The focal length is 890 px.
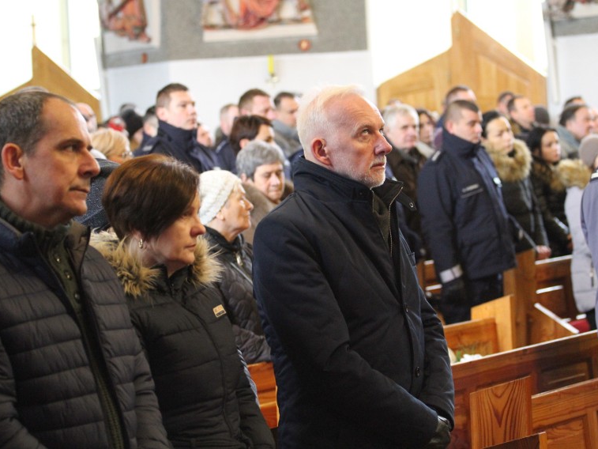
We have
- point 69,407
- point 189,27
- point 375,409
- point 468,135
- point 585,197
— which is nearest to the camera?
point 69,407

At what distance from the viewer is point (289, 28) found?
13.5 metres

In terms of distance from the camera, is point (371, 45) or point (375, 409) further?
point (371, 45)

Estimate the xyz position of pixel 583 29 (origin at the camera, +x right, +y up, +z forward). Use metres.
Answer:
(4.24, 2.90, 13.27)

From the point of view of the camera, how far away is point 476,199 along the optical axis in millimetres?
5328

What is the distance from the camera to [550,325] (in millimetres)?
4708

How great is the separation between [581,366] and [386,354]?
207 cm

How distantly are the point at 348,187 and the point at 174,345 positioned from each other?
0.63m

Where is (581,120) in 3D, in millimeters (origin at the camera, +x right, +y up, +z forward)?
(2678, 987, 8455)

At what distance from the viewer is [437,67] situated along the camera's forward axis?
39.6 ft

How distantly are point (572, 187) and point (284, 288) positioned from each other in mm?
4415

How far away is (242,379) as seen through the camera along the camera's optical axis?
2.39m

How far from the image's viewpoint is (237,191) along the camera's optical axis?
3597 mm

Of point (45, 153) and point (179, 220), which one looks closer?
point (45, 153)

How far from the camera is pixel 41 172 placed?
6.03 ft

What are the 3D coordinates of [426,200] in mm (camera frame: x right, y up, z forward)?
(772, 145, 5382)

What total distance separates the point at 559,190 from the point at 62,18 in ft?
32.1

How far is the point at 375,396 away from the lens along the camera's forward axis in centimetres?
220

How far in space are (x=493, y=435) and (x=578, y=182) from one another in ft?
12.7

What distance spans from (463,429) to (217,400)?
1.48 m

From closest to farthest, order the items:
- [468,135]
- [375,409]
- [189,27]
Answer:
1. [375,409]
2. [468,135]
3. [189,27]

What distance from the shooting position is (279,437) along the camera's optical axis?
2395 mm

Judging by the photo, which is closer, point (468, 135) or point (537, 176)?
point (468, 135)
